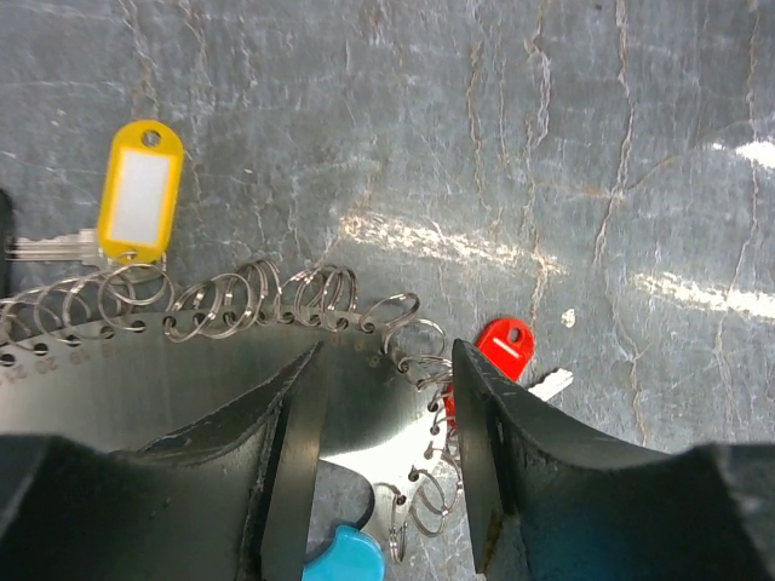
Q1. After rotating the photo 90 degrees clockwise, is the yellow-tagged key at (147, 151) lower or higher than the red-headed key at (506, 344)?
A1. higher

Q2. Of two statements, 'the red-headed key at (506, 344) is left of the centre' and 'the red-headed key at (506, 344) is right of the centre', which is false, the second or the first?
A2. the first

Q3. If you index the photo as a matrix with rows counted from the top, does the red-headed key at (506, 344) sit in a later row than the yellow-tagged key at (147, 151)?
A3. yes

